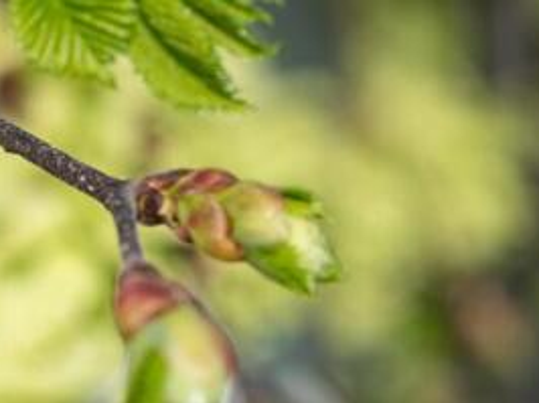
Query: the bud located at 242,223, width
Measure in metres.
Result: 0.006 m
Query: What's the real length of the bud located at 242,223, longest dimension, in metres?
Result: 0.015 m
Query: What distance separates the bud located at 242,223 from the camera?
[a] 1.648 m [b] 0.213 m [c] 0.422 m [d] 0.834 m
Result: b
